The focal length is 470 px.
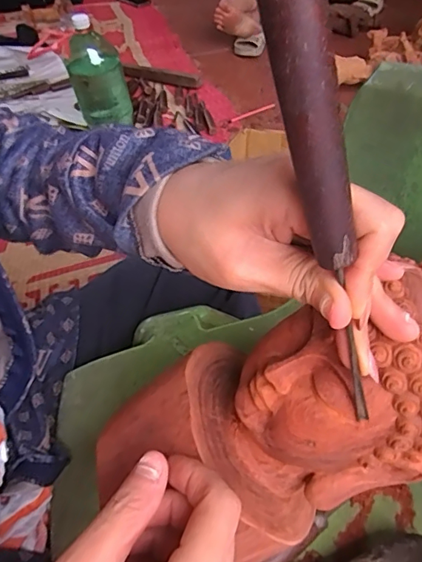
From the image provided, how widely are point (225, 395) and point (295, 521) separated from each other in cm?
7.8

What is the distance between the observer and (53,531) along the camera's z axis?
0.364m

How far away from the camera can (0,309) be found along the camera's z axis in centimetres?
31.2

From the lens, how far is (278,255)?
19.1 cm

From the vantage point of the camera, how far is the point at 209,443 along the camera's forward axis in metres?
0.256

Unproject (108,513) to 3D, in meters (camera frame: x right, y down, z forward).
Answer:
(-0.040, 0.096, 0.216)

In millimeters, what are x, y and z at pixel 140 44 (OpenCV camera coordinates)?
(-220, -773, 1478)

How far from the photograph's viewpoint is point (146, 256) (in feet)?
0.759

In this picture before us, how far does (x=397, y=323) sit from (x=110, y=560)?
0.150m

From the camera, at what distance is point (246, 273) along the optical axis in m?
0.188

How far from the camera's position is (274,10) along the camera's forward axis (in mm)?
119

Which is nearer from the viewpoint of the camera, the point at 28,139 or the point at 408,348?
the point at 408,348

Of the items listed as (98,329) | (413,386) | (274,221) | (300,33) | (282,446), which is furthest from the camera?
(98,329)

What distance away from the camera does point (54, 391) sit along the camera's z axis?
1.457 feet

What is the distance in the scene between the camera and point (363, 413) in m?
0.214

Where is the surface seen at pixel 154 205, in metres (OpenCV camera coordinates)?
(-0.024, -0.035, 0.209)

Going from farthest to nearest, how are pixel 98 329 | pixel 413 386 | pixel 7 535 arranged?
pixel 98 329 → pixel 7 535 → pixel 413 386

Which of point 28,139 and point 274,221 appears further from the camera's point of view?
point 28,139

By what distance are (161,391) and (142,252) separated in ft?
0.292

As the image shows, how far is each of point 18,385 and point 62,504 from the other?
9.3cm

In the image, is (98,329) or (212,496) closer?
(212,496)

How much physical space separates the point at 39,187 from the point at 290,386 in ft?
0.582
